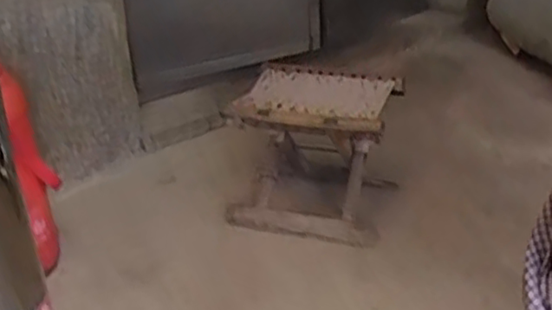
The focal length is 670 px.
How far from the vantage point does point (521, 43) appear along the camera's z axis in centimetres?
169.3

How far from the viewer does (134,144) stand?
140.3 cm

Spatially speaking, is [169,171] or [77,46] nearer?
[77,46]

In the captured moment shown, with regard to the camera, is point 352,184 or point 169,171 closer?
point 352,184

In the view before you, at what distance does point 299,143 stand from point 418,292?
344 mm

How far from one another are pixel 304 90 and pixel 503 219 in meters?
0.431

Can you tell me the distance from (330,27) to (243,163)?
0.528 metres

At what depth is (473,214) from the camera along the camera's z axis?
1.212 meters

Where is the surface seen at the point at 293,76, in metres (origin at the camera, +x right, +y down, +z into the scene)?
(0.031, -0.141, 1.212)

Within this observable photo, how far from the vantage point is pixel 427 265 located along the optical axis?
109.3 cm

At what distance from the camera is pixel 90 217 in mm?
1222

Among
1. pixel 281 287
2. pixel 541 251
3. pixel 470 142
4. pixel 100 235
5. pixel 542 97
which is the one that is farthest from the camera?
pixel 542 97

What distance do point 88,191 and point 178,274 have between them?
334mm

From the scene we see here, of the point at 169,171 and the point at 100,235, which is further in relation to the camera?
the point at 169,171

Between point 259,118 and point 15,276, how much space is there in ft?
1.395

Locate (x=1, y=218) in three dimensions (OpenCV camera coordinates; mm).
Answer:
(-355, 82, 894)

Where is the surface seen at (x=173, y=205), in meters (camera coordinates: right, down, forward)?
(-0.190, 0.095, 1.269)

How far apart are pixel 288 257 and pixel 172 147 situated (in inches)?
18.46

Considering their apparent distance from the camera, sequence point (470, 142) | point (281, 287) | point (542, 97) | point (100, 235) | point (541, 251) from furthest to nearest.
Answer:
point (542, 97)
point (470, 142)
point (100, 235)
point (281, 287)
point (541, 251)

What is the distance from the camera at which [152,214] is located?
1237 mm

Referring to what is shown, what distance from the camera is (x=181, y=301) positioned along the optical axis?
3.353 feet

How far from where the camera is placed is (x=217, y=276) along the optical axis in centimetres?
107.9

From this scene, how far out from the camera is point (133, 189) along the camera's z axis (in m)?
1.324
